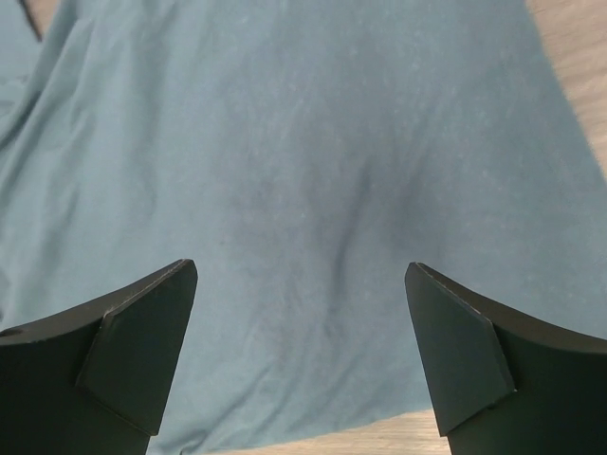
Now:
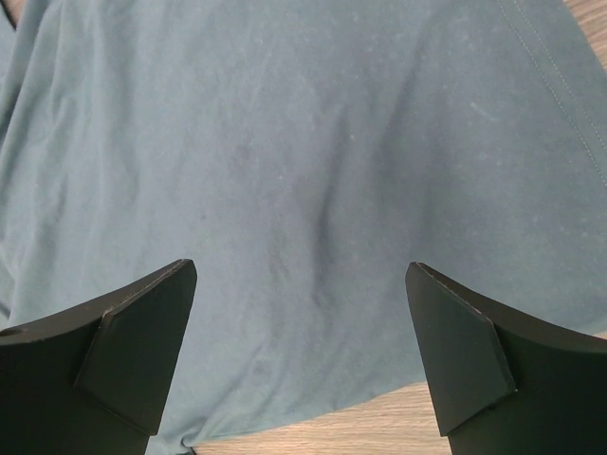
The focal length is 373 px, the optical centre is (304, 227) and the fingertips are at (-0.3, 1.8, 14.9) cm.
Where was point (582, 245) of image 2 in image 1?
[568, 304]
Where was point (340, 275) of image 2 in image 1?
[351, 310]
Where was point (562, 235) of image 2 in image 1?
[552, 294]
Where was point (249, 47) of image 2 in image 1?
[282, 91]
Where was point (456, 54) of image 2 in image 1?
[473, 128]
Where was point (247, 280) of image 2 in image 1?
[260, 305]
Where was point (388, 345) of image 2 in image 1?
[391, 376]
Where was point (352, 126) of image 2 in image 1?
[374, 178]
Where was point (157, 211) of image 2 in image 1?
[174, 232]
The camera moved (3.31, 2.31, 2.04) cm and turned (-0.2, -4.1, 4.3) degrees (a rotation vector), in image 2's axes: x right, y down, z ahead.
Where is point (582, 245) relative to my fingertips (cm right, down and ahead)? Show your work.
In image 1: (568, 304)
Lens distortion: small
With the camera's turn undone = (568, 304) rotated by (0.2, 4.1, -4.3) degrees = (615, 285)
Disparity in y = 285 − 245 = 40 px
Pixels from centre = 285 − 227 = 58 px
Depth = (focal length × move down − pixels from centre × move ahead) / disparity = (373 × 2.31 − 58 × 2.04) / 40 = (861.63 − 118.32) / 40 = 743.31 / 40 = 18.6 cm
Right of the camera = (x − centre x) × depth / focal length = (582 − 304) × 18.6 / 373 = 13.9 cm
Down from the camera = (y − centre y) × depth / focal length = (245 − 227) × 18.6 / 373 = 0.9 cm
From the fingertips = (right, down, depth) − fingertips = (13.9, 0.9, 18.6) − (-0.3, 1.8, 14.9) = (14.2, -0.9, 3.7) cm
Between the fingers? no
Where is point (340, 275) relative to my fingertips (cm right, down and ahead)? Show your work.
In image 1: (351, 310)
Lens distortion: small
With the camera's turn undone = (351, 310) rotated by (0.2, 4.1, -4.3) degrees = (384, 305)
Disparity in x = 384 − 340 = 44 px
Pixels from centre = 384 − 304 = 80 px
Depth = (focal length × move right − pixels from centre × move ahead) / disparity = (373 × 3.31 − 80 × 2.04) / 44 = (1234.63 − 163.2) / 44 = 1071.43 / 44 = 24.4 cm
Right of the camera = (x − centre x) × depth / focal length = (340 − 304) × 24.4 / 373 = 2.4 cm
Down from the camera = (y − centre y) × depth / focal length = (275 − 227) × 24.4 / 373 = 3.1 cm
From the fingertips = (right, down, depth) − fingertips = (2.4, 3.1, 24.4) − (-0.3, 1.8, 14.9) = (2.7, 1.3, 9.5) cm
Between the fingers? no
